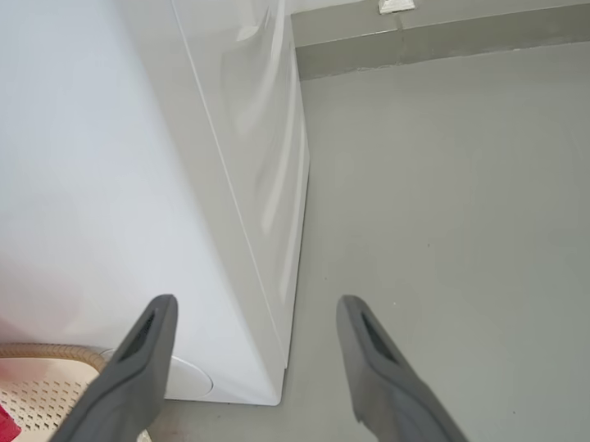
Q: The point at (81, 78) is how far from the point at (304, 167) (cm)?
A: 44.9 centimeters
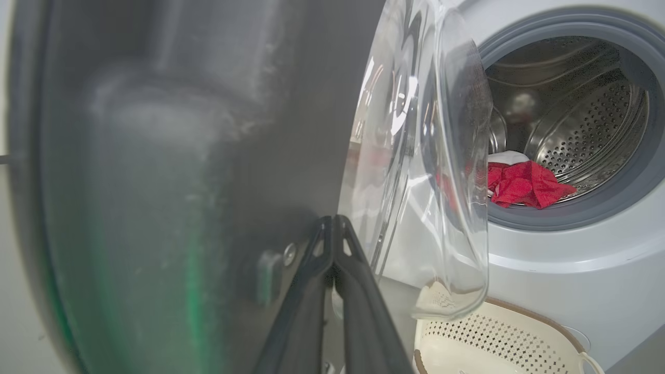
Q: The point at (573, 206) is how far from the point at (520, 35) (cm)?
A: 29.3 centimeters
